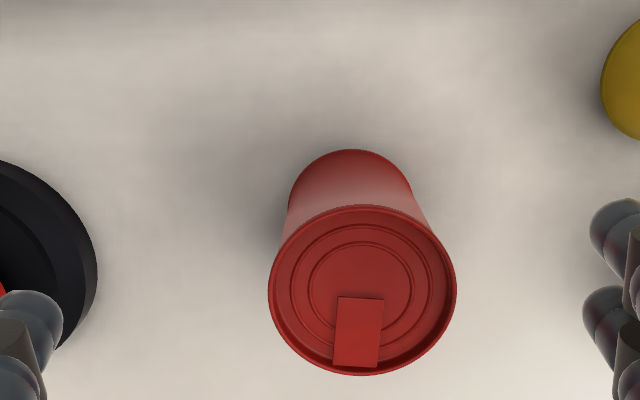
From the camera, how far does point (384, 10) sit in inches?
7.67

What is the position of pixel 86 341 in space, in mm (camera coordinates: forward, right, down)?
(243, -114, 69)

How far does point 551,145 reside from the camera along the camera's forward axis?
210mm

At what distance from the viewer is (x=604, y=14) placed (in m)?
0.194

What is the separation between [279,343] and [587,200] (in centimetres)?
15.5

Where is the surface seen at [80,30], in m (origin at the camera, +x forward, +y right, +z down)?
(0.199, -0.096, -0.068)

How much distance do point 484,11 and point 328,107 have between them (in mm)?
71

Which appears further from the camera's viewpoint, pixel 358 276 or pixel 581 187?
pixel 581 187

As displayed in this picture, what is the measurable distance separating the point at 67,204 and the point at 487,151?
0.604ft

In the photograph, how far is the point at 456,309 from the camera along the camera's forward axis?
23.5cm

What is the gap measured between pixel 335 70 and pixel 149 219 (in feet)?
0.344

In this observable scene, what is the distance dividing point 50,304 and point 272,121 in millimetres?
114

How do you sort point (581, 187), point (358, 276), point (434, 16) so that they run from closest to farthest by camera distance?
1. point (358, 276)
2. point (434, 16)
3. point (581, 187)

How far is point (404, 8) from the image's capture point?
0.194 metres

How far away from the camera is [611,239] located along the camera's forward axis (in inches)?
4.31

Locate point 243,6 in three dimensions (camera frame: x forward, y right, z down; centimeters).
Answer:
(19.5, -3.0, -7.6)

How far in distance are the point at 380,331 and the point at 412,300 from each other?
1.4 centimetres

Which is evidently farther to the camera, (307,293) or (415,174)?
(415,174)

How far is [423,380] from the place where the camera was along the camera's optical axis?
0.247m

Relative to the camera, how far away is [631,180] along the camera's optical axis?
8.43 inches

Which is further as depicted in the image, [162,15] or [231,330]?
[231,330]

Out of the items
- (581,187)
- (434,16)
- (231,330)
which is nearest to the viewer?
(434,16)

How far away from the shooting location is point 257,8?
19.5 cm
